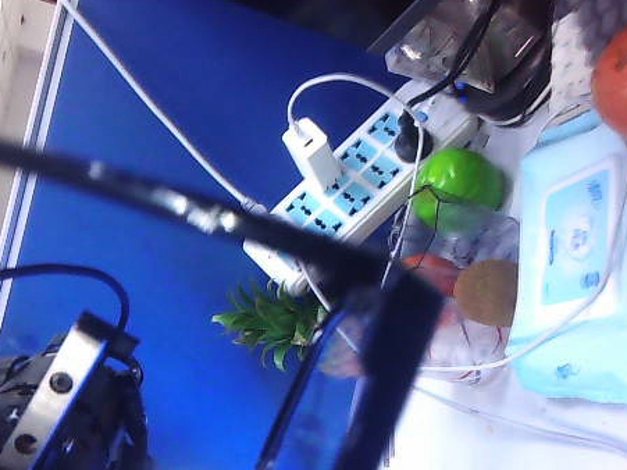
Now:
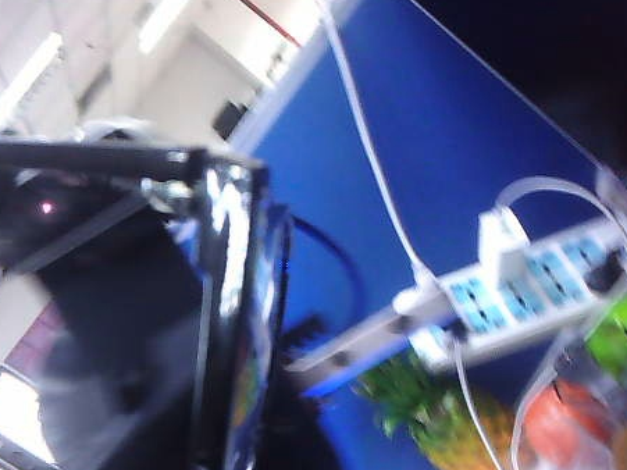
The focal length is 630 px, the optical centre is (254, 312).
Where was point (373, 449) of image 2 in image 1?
[279, 386]
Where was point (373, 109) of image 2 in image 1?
[144, 69]
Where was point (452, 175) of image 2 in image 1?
[247, 103]
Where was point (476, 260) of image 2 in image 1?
[301, 174]
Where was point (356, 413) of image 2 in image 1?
[249, 360]
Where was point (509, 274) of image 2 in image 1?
[328, 175]
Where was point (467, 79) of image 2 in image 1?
[224, 6]
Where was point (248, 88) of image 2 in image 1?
hidden
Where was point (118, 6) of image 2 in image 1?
out of view
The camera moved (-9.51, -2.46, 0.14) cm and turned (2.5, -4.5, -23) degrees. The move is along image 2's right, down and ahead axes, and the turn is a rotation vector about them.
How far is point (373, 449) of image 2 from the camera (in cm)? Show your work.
Same point in image 1: (279, 386)
Lens distortion: small
With the camera's turn undone = (279, 386) rotated by (-2.5, 4.5, 23) degrees = (291, 427)
Shift in x = 291 - 373 = -82 px
Pixels from centre = 291 - 254 = 37 px
Depth = (focal length * move right - pixels from centre * move ahead) / shift = (630 * (-9.51) - 37 * 0.14) / (-82) = (-5991.3 - 5.18) / (-82) = -5996.48 / (-82) = 73.1 cm
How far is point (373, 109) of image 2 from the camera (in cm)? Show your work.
Same point in image 1: (144, 69)
Lens distortion: small
With the camera's turn undone = (144, 69) rotated by (-2.5, 4.5, 23) degrees = (290, 87)
Shift in x = 290 - 373 = -83 px
Pixels from centre = 290 - 254 = 36 px
Depth = (focal length * move right - pixels from centre * move ahead) / shift = (630 * (-9.51) - 36 * 0.14) / (-83) = (-5991.3 - 5.04) / (-83) = -5996.34 / (-83) = 72.2 cm
